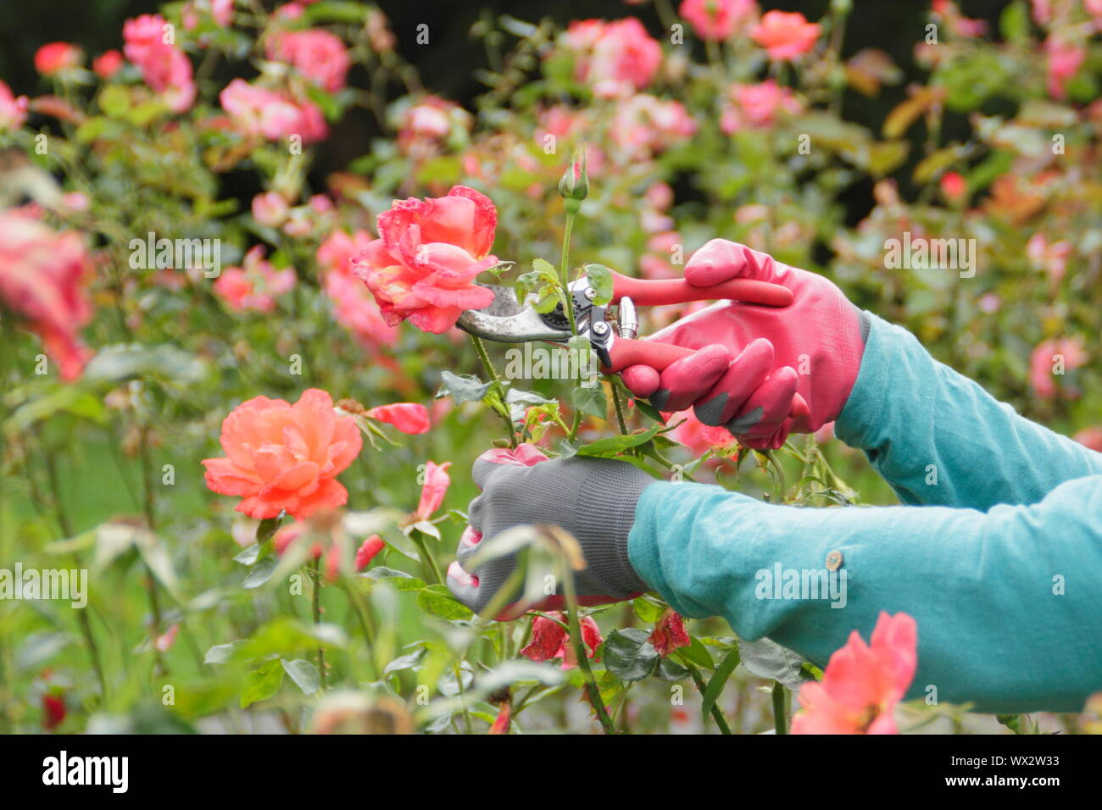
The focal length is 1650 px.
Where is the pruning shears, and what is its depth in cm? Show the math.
Position in the image: (602, 321)
Edges: (459, 327), (790, 301)
Apparent size = √((790 − 459)² + (327 − 301)²) = 332 px
True size ≈ 19.5 cm
Depth = focal length × true size / apparent size = 1650 × 19.5 / 332 = 96.9 cm
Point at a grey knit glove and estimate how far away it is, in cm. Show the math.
Position in the image: (553, 505)
Edges: (461, 540), (632, 512)
Apparent size = √((632 − 461)² + (540 − 512)²) = 173 px
True size ≈ 9.7 cm
Depth = focal length × true size / apparent size = 1650 × 9.7 / 173 = 92.5 cm
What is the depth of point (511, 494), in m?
0.92
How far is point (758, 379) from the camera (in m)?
0.95
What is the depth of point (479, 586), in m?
0.92
